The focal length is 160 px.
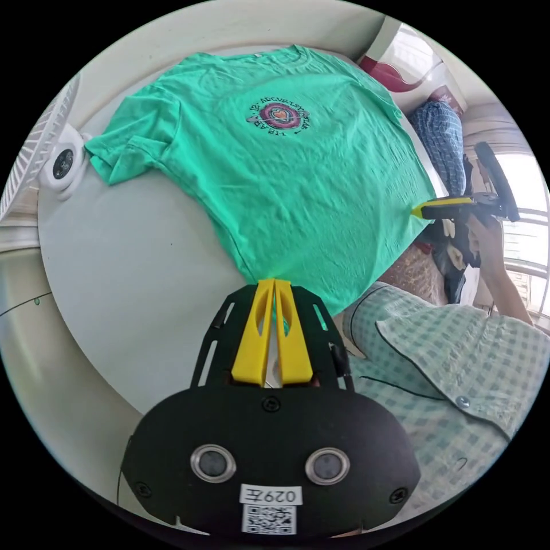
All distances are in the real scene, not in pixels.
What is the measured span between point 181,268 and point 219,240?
0.06 m

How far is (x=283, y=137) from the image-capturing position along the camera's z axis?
0.17 meters

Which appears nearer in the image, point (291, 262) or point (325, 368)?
point (325, 368)

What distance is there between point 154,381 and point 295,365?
27.4 cm

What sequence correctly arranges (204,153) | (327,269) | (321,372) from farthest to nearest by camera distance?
1. (327,269)
2. (204,153)
3. (321,372)

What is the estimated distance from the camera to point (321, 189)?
19.4cm

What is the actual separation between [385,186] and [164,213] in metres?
0.34

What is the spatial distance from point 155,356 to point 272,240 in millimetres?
235

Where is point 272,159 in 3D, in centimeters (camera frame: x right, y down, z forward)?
(-0.5, -15.4, 17.2)

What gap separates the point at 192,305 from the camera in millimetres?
187

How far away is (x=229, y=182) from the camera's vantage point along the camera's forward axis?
0.17 meters

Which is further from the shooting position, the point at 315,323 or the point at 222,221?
the point at 222,221

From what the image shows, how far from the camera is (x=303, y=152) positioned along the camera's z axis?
0.18 m

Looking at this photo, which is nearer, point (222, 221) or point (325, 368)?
point (325, 368)

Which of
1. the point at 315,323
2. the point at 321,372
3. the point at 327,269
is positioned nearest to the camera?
the point at 321,372

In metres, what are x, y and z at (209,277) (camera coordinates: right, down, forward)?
(-0.081, -0.004, 0.187)

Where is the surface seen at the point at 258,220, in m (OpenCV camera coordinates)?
(-0.022, -0.072, 0.184)

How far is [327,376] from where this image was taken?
0.06 m

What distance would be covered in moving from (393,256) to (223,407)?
1.089 ft

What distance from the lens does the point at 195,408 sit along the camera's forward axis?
0.04 m

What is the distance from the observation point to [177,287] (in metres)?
0.18

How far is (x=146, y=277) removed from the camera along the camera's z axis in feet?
0.54
